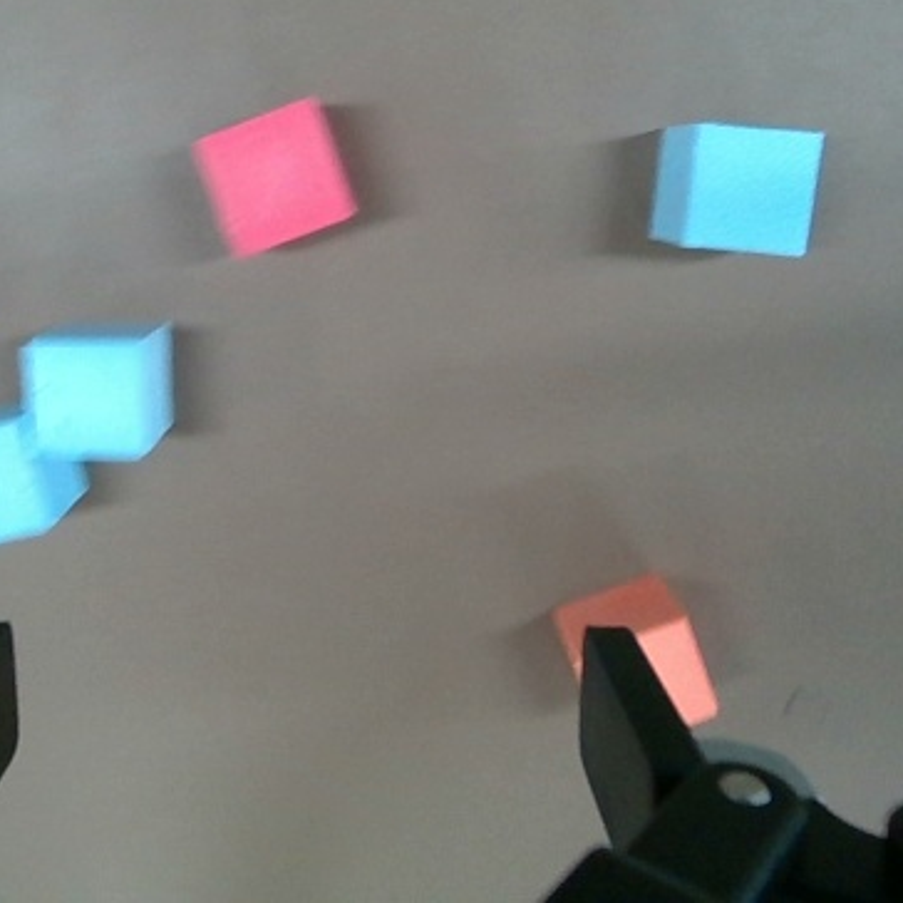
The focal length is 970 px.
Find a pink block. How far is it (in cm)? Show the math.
Position in the image: (276, 182)
Endpoints: (212, 200), (338, 156)
Span in pixels = sqrt((338 - 212)**2 + (200 - 156)**2) = 133 px
Real span ~ 6.5 cm
Depth = focal length * real span / span in pixels = 970 * 6.5 / 133 = 47.4 cm
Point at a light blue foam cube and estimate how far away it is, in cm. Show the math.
Position in the image: (738, 184)
Endpoints: (657, 180), (815, 195)
Span in pixels = sqrt((815 - 657)**2 + (195 - 180)**2) = 159 px
Real span ~ 7.7 cm
Depth = focal length * real span / span in pixels = 970 * 7.7 / 159 = 47.0 cm
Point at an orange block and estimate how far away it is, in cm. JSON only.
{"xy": [643, 606], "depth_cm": 53.2}
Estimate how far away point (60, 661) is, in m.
0.578
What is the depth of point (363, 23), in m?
0.515
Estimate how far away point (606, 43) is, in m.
0.515
